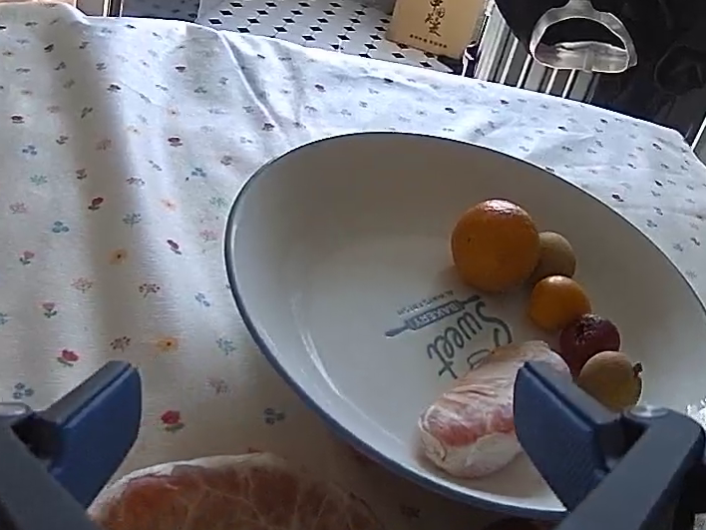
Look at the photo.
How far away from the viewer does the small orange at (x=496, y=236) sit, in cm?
It's 30.8 centimeters away.

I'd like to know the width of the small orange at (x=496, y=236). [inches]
The small orange at (x=496, y=236): about 1.5 inches.

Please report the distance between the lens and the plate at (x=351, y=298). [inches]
Depth: 11.7 inches.

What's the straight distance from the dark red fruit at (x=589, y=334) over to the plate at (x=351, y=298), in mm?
Approximately 98 millimeters.

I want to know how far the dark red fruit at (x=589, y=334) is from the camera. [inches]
It's about 11.2 inches away.

